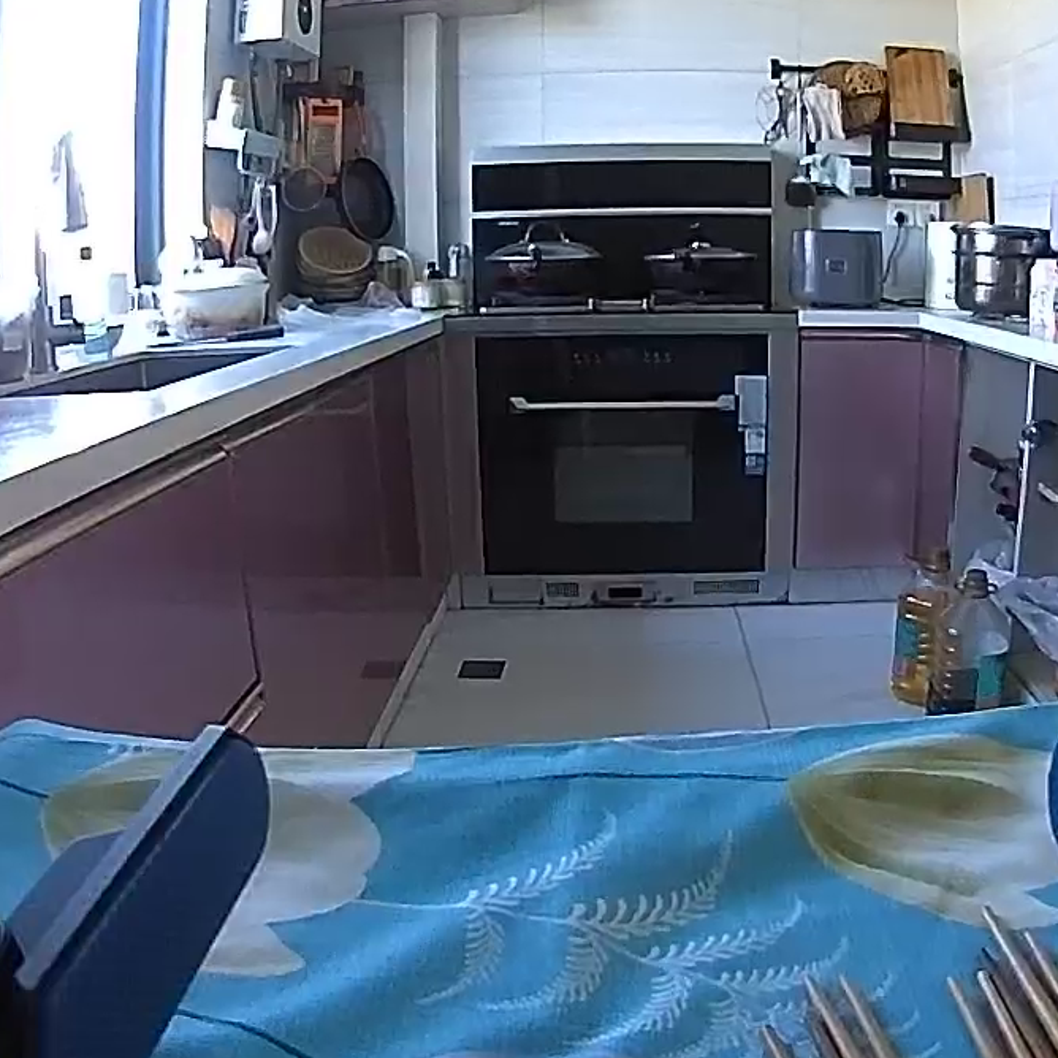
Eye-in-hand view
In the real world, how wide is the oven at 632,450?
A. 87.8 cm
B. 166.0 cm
A.
